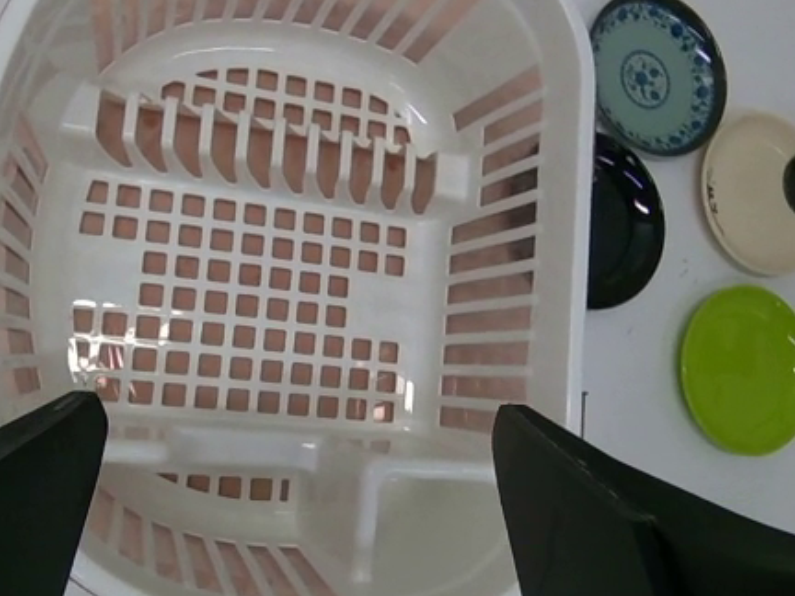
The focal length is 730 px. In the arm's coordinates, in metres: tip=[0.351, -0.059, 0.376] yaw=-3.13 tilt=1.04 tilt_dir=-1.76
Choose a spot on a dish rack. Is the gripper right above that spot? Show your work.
Dish rack: at (269, 205)
Spot straight below the gripper: (151, 415)
Gap right in the picture ~ 0.078 m
Gap up in the picture ~ 0.150 m
Picture right, in the arm's axes = (cos(yaw), sin(yaw)) = (cos(-3.13), sin(-3.13)) = (-1.000, -0.012)
Picture up, in the arm's axes = (-sin(yaw), cos(yaw)) = (0.012, -1.000)
Move = gap right * picture right + gap up * picture up = 0.078 * (-1.000, -0.012) + 0.150 * (0.012, -1.000) = (-0.076, -0.151) m
Goal = tip + move = (0.351, -0.059) + (-0.076, -0.151) = (0.275, -0.210) m
Distance to move = sqrt((-0.076)**2 + (-0.151)**2) = 0.169 m
Lined up (within 0.02 m)? 0.169 >= 0.02, so no
